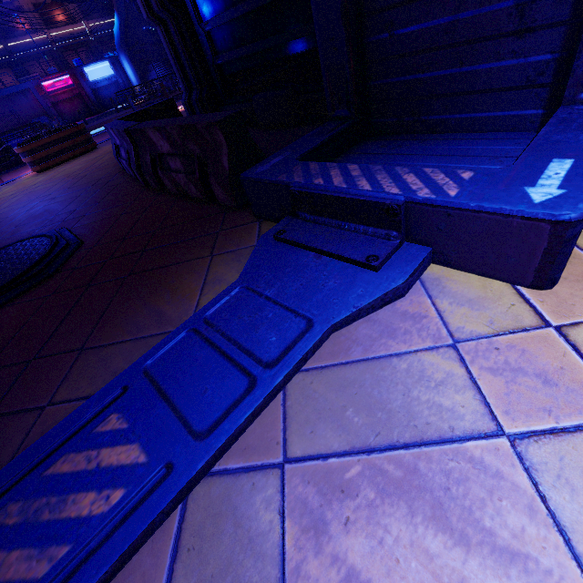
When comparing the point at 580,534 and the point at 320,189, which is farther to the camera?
the point at 320,189

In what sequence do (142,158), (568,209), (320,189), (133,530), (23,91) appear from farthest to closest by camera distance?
1. (23,91)
2. (142,158)
3. (320,189)
4. (568,209)
5. (133,530)

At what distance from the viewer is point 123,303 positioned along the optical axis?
2502 mm

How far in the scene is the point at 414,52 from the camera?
2639 mm

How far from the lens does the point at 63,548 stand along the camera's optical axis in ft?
3.80

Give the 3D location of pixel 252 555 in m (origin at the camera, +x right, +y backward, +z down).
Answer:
(-0.14, -1.05, 0.95)

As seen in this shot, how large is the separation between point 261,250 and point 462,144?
6.68 ft

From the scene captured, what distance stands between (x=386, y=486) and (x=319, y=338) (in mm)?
722

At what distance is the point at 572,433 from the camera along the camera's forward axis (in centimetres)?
107

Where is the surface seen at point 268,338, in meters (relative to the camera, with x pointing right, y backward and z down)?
(-0.13, -1.69, 0.27)

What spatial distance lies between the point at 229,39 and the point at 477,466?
750cm

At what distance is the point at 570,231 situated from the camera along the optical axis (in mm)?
1298

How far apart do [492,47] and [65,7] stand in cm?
5823

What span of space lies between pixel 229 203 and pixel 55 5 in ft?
186

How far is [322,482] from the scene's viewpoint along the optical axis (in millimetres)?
1160

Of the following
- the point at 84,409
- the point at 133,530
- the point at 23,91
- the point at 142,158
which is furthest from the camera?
the point at 23,91

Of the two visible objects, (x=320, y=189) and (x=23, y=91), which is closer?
(x=320, y=189)

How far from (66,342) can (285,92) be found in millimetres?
5153

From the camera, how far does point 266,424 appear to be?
4.58ft

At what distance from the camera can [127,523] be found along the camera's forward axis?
1.16 m

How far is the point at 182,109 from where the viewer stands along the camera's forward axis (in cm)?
1276

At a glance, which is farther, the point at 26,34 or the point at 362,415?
the point at 26,34

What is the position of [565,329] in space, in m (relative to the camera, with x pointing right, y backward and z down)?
(1.27, -1.36, 0.18)
